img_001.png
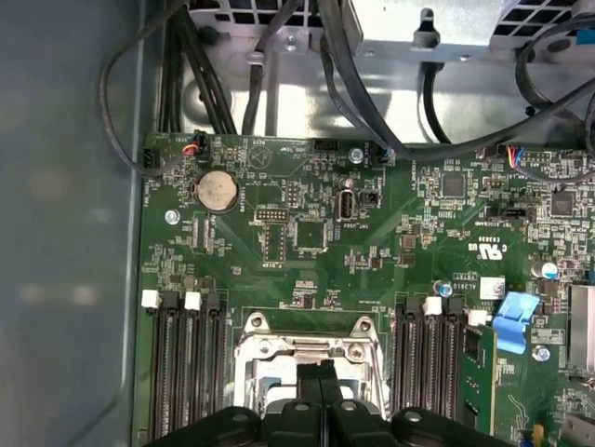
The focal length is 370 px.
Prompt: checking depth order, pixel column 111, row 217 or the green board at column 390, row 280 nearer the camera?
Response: pixel column 111, row 217

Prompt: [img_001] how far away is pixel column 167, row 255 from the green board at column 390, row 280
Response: approximately 0.117 meters

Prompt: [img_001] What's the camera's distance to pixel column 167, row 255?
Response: approximately 0.191 meters

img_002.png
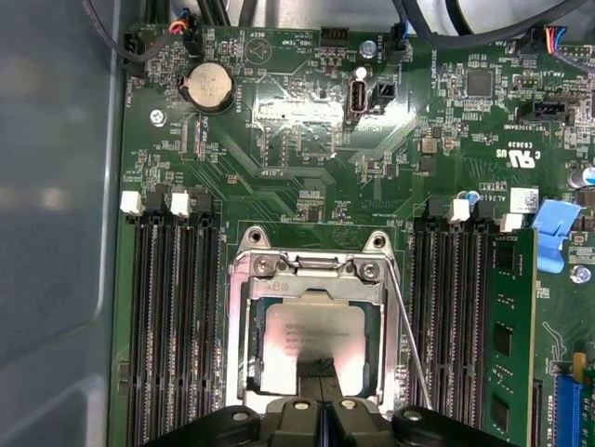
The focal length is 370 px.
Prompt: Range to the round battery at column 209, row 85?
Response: approximately 0.162 meters

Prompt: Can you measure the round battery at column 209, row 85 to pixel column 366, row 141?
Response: approximately 0.074 meters

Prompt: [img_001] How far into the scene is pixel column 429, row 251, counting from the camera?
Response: approximately 0.192 meters

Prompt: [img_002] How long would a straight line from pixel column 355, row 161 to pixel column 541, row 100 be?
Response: approximately 0.090 meters

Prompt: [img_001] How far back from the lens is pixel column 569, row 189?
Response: approximately 0.193 meters

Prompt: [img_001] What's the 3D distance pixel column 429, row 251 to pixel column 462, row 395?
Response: approximately 0.073 meters

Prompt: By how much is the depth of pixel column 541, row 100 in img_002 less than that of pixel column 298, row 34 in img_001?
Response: 0.037 meters

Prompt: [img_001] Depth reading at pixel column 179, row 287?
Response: approximately 0.191 meters

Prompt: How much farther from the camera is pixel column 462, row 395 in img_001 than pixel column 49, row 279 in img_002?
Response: 0.055 meters

